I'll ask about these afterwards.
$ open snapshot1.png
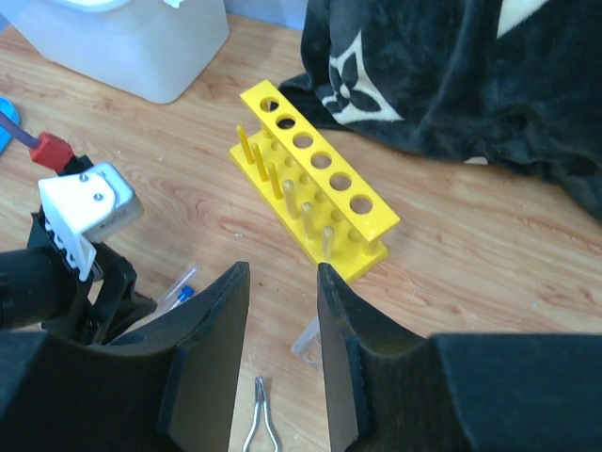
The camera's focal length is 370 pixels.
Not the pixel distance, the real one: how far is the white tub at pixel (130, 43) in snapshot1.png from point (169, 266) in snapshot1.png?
0.270 metres
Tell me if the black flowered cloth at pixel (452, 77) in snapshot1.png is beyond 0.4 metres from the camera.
Nope
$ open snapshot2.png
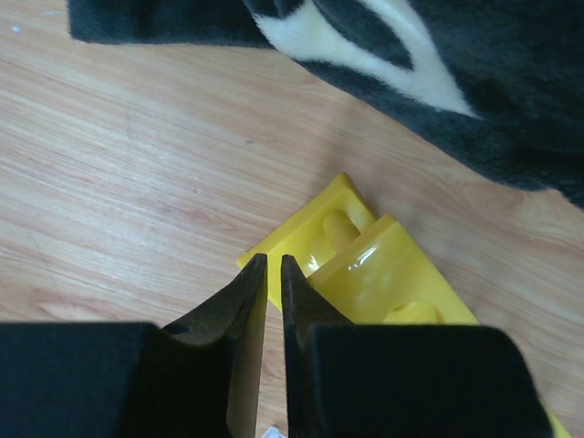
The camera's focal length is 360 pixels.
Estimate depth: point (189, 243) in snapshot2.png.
0.203 metres
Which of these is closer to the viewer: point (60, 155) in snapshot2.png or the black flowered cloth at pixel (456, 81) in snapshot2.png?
The black flowered cloth at pixel (456, 81) in snapshot2.png
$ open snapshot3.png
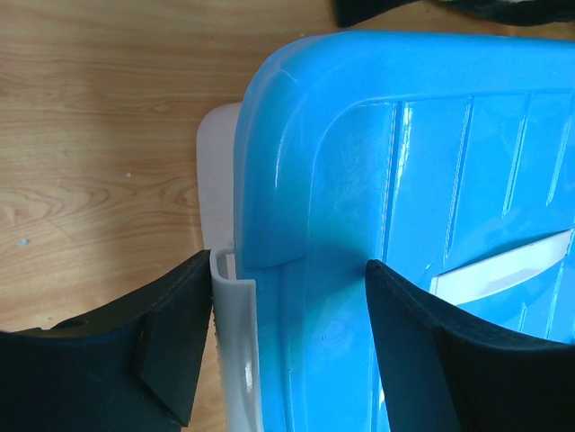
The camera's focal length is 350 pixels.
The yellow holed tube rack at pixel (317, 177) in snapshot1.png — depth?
0.365 metres
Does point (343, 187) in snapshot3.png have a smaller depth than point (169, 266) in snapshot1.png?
Yep
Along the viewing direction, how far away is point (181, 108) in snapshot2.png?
0.186 metres
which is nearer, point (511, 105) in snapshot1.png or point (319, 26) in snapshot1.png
Point (511, 105) in snapshot1.png
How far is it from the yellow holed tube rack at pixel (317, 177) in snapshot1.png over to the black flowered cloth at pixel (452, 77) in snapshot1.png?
0.151 metres
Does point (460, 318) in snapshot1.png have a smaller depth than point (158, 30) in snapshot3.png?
Nope
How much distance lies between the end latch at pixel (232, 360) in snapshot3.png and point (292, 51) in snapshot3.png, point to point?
0.109 metres
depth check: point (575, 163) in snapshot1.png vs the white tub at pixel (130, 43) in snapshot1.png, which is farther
The white tub at pixel (130, 43) in snapshot1.png
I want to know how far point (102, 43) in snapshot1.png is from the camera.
0.452 metres
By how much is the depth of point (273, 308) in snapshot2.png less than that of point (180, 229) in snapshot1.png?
0.241 metres
